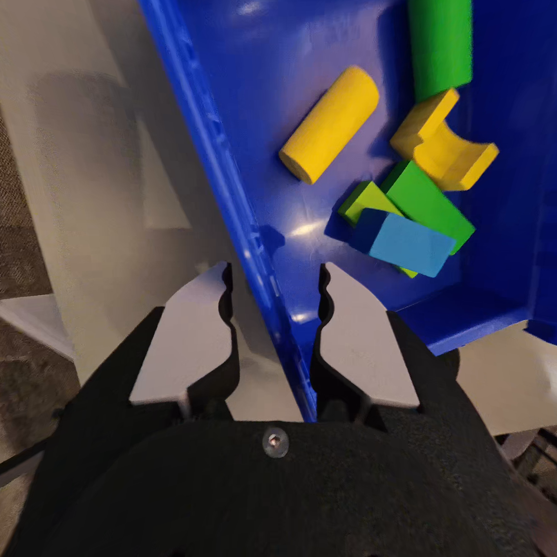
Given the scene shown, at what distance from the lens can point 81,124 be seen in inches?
5.47

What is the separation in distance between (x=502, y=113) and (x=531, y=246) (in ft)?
0.320

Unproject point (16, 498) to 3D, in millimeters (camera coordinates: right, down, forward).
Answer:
(-1273, 1071, 1138)

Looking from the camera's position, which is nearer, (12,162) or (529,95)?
(529,95)

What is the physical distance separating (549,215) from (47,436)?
5.512ft

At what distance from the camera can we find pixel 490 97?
164 mm

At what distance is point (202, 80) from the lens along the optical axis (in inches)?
4.46

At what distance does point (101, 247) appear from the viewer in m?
0.163

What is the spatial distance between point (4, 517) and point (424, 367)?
2.122m

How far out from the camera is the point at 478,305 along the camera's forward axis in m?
0.209

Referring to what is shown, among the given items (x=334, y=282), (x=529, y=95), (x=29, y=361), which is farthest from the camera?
(x=29, y=361)

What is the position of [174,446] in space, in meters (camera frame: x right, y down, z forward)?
(-0.021, 0.035, 0.048)

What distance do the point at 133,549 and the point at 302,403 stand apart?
0.323ft

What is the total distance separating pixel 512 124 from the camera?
0.523 feet

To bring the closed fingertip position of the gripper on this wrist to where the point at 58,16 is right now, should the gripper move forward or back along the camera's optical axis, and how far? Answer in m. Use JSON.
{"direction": "back", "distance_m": 0.022}

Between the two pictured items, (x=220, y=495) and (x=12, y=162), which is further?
(x=12, y=162)

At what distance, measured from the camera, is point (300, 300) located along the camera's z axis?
0.207 m

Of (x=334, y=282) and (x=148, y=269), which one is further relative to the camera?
(x=148, y=269)

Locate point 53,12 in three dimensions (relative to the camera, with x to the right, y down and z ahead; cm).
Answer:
(-11.7, -13.9, 12.2)

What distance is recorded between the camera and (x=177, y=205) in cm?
16.3

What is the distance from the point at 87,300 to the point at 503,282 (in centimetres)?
33.7

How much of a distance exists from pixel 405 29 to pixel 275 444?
0.785 ft

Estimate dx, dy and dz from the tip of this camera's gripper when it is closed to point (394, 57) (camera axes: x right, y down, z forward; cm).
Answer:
(7.9, -14.1, 1.3)

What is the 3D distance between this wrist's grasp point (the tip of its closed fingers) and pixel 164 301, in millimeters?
101

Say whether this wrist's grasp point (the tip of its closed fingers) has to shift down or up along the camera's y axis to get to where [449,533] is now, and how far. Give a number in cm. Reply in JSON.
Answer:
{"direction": "down", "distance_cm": 5.0}

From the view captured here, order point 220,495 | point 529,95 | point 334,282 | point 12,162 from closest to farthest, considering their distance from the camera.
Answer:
point 220,495 → point 334,282 → point 529,95 → point 12,162

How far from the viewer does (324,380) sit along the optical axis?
0.236 ft
